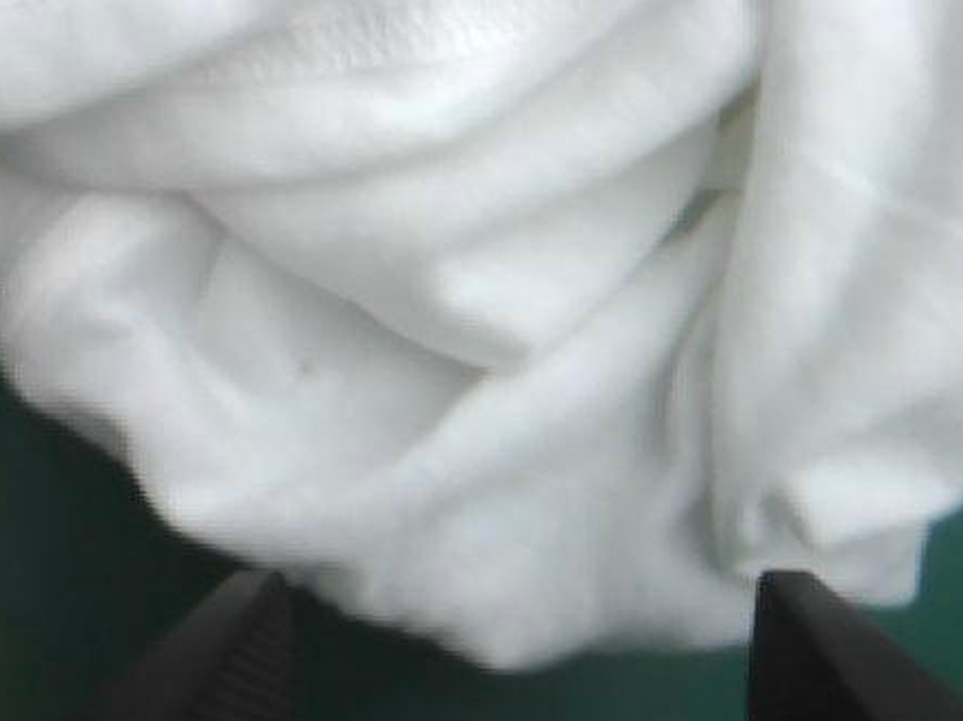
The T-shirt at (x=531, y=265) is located 2.0 inches from the end effector's fingertips.
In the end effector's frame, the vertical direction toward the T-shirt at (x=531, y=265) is up.
